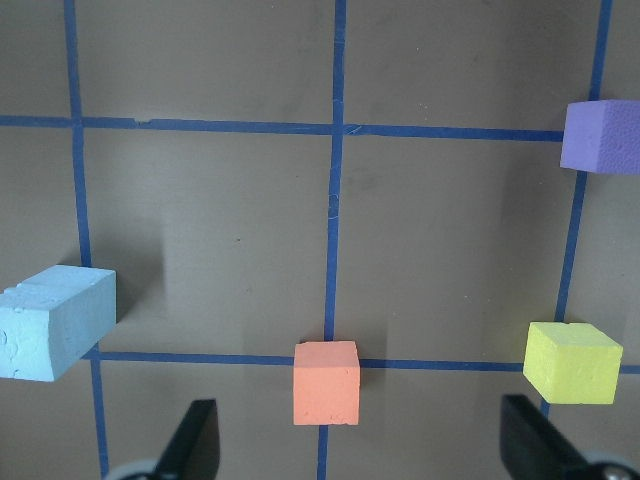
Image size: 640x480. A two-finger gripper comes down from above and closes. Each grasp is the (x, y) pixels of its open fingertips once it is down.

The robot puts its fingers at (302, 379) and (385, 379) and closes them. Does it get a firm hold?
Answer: No

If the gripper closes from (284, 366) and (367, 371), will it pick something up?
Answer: Yes

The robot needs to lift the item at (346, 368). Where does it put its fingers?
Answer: [[284, 379], [367, 380]]

